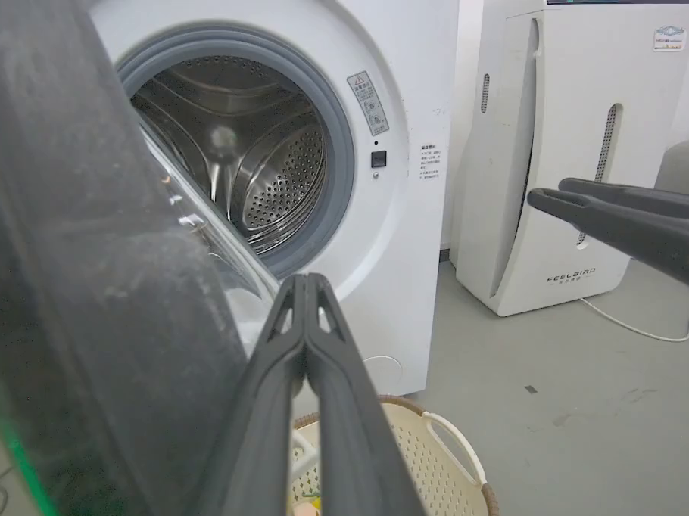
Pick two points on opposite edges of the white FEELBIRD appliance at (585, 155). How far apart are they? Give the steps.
Actual span ≈ 41.5 cm
Opposite edges: (468, 138), (658, 167)
Span in the image = √((658 − 468)² + (167 − 138)²) = 192 px
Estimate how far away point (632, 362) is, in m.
0.765
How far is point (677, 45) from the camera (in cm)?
65.6
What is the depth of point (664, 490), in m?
0.531
